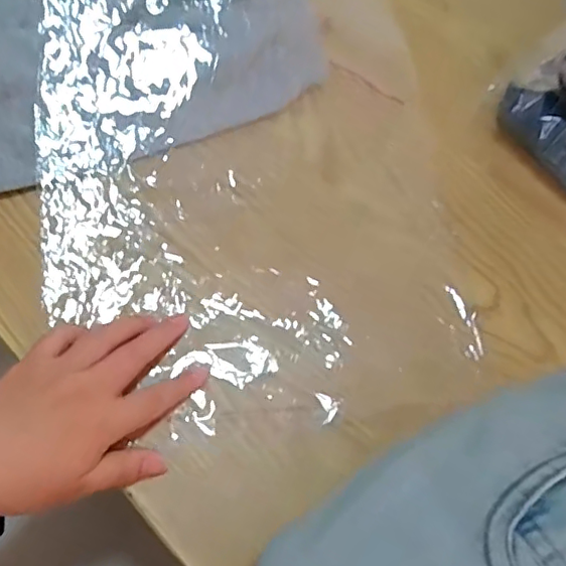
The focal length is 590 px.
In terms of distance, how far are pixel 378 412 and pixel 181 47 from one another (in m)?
0.29

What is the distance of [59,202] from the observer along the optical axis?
1.277 feet

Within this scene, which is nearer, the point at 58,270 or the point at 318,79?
the point at 58,270

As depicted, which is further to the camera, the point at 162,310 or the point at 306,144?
the point at 306,144

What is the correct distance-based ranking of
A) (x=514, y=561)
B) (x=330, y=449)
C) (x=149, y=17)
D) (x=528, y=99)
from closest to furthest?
(x=514, y=561) < (x=330, y=449) < (x=149, y=17) < (x=528, y=99)

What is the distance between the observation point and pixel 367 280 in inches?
16.46

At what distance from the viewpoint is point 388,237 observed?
0.44 meters

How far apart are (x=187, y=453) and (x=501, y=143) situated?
0.35m

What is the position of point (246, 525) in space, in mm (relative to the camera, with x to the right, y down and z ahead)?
(-22, 142, 342)

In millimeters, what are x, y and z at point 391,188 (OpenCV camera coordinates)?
(80, -71, 459)

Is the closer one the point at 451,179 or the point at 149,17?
the point at 149,17

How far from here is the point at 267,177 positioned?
44.1 cm

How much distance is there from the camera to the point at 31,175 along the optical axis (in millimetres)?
397

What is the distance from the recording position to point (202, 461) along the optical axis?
1.157 feet

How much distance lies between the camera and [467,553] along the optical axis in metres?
0.25

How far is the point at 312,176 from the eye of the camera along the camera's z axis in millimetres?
449

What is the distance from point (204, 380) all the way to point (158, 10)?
27.0 centimetres

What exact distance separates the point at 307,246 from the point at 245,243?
0.04 meters

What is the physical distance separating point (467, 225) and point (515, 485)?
23.9cm

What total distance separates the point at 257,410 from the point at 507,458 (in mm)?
154

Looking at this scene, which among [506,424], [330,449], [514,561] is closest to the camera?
[514,561]

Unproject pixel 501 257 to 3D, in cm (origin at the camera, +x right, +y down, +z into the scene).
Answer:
(15.8, -1.8, 45.3)

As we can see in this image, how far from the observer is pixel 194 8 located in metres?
0.43
